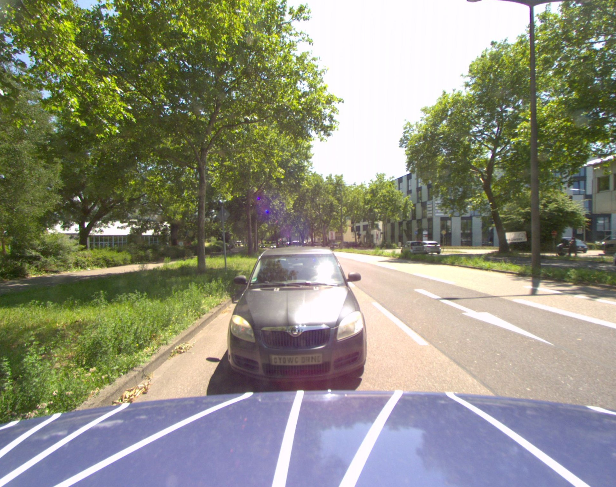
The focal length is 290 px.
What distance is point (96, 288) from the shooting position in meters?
9.69

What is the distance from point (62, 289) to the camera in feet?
31.5

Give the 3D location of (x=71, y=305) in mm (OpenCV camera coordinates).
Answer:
(-5464, 1436, 6579)

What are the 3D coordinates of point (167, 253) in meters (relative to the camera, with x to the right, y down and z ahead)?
(-12.63, 0.88, 25.70)

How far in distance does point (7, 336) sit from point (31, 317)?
537 mm

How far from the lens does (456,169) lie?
27.4 m

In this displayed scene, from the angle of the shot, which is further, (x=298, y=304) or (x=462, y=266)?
(x=462, y=266)

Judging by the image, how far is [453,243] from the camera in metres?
62.2

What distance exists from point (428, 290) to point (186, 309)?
24.6ft

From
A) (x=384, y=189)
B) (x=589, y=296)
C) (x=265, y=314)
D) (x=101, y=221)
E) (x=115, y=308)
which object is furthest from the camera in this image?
(x=384, y=189)

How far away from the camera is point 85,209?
2647 cm

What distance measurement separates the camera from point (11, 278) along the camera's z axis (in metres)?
11.9

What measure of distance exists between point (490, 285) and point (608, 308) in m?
3.64

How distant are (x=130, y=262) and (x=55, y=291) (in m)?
11.8

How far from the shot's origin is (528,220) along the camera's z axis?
35.3 meters

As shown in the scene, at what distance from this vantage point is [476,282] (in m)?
11.2

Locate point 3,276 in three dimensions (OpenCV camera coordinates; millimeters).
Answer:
(-12598, 1346, 11735)

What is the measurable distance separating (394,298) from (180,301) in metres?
5.82

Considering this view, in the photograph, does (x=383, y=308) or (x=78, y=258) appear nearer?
(x=383, y=308)

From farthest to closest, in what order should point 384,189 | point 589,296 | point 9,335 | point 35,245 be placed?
point 384,189
point 35,245
point 589,296
point 9,335

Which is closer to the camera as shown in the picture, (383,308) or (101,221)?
(383,308)

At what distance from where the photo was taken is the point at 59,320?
5.71 metres

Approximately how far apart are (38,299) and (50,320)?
2525 millimetres
